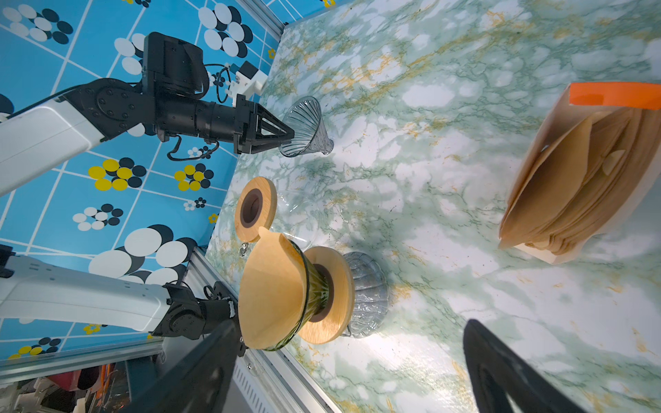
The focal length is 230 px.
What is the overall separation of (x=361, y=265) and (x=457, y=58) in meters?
0.323

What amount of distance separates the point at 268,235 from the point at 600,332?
1.038 feet

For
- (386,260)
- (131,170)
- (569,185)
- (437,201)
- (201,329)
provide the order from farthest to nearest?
(131,170) → (201,329) → (386,260) → (437,201) → (569,185)

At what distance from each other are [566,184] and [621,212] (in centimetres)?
3.6

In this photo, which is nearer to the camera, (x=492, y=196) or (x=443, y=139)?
(x=492, y=196)

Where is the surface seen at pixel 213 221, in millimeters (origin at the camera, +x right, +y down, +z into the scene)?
(-457, 64, 773)

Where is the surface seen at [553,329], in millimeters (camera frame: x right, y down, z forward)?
(196, 117, 223)

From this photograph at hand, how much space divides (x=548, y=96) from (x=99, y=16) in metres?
0.857

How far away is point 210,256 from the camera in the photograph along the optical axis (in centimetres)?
66.6

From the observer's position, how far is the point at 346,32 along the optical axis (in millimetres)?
533

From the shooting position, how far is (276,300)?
25.2 cm

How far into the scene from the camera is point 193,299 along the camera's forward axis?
460 millimetres

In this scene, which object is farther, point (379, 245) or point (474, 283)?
point (379, 245)

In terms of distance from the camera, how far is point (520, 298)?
243mm

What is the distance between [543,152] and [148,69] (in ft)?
1.550

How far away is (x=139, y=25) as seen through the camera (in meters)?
0.553

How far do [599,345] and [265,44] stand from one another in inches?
38.70

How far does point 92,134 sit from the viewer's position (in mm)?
289

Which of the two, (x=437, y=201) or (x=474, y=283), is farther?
(x=437, y=201)

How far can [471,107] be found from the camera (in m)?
0.321

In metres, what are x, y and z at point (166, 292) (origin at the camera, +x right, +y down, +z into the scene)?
(-0.347, 0.162, 0.435)

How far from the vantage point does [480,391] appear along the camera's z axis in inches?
3.29

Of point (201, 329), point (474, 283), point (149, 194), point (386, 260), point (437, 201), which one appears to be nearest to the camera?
point (474, 283)
